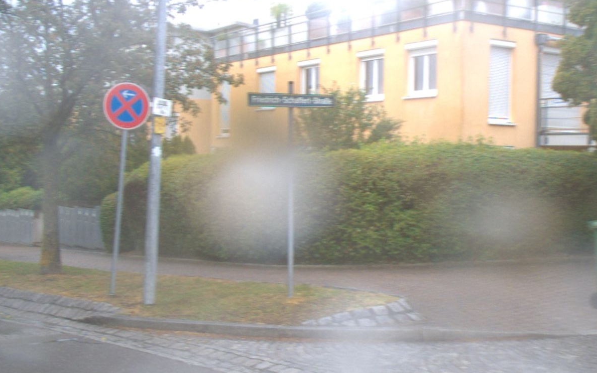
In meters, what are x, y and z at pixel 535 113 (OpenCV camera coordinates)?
(6.64, -1.95, 22.33)

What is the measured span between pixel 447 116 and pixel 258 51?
10662 mm

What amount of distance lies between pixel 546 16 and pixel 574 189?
31.2 ft

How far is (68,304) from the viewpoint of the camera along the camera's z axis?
434 inches

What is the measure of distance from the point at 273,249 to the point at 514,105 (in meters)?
8.78

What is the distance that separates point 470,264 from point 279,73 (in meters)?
15.8

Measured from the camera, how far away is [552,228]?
14570 mm

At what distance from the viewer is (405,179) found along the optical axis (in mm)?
15001

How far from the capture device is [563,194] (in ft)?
48.0

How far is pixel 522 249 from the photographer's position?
50.2 ft

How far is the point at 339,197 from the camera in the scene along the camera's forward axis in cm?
1594

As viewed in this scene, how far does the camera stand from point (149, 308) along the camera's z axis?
394 inches

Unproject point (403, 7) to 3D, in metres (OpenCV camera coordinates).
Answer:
(3.02, -4.89, 23.12)

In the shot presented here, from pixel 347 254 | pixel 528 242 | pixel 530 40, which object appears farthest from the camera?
pixel 530 40

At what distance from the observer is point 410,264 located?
49.4 feet

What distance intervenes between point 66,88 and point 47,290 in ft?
10.0

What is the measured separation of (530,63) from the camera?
2218cm

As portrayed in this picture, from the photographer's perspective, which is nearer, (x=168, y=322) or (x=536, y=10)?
(x=168, y=322)

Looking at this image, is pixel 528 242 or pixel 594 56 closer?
pixel 594 56

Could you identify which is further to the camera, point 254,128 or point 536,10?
point 254,128

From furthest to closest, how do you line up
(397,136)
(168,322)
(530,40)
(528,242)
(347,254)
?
(530,40) → (397,136) → (347,254) → (528,242) → (168,322)

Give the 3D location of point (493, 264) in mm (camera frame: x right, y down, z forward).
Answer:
(3450, 1325, 14190)

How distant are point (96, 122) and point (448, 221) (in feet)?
21.0
